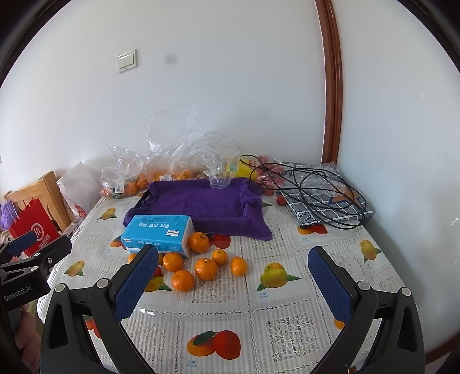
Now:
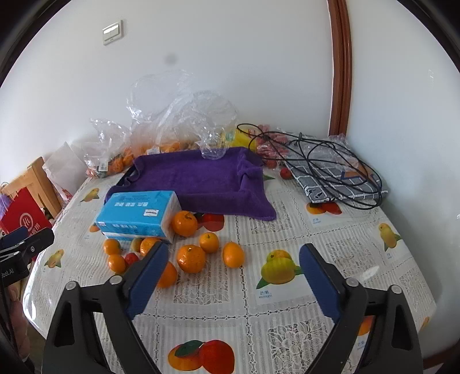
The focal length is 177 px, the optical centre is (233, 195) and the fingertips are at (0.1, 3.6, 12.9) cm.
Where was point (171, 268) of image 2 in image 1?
[190, 276]
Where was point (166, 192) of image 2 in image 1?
[184, 216]
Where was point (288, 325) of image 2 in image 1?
[281, 318]
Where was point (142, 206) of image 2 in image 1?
[164, 228]
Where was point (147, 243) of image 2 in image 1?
[169, 256]
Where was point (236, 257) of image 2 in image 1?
[241, 267]
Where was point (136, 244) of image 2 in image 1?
[160, 258]
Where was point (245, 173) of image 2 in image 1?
[247, 201]
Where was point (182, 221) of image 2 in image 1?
[198, 240]
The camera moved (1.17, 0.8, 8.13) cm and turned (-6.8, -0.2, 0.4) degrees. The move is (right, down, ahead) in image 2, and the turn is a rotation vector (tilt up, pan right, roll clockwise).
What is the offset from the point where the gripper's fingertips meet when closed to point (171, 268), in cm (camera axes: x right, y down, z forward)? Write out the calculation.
Match in image 1: (190, 276)
Lens distortion: too large to triangulate
Estimated depth ≈ 22.2 cm
Right of the camera ≈ -8.7 cm
Down from the camera ≈ 10.1 cm
Offset = (right, down, depth) - fingertips = (-8.7, 10.1, 22.2) - (0.1, 3.6, 12.9) = (-8.8, 6.5, 9.3) cm
Between the fingers? no
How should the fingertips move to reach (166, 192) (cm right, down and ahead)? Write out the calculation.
Match in image 1: (184, 216)
Lens distortion: small
Without the rotation = (184, 216) rotated by (6.8, 0.2, -0.4) degrees = (185, 195)
Disparity in x = 185 - 166 = 19 px
Pixels from centre = 185 - 233 = -48 px
Depth = (focal length · move right - pixels from centre · move ahead) / disparity = (177 · 1.17 - (-48) · 8.13) / 19 = (207.09 - (-390.24)) / 19 = 597.33 / 19 = 31.4 cm
Right of the camera ≈ -12.4 cm
Down from the camera ≈ -0.7 cm
Offset = (right, down, depth) - fingertips = (-12.4, -0.7, 31.4) - (0.1, 3.6, 12.9) = (-12.5, -4.3, 18.5) cm
Between the fingers? no
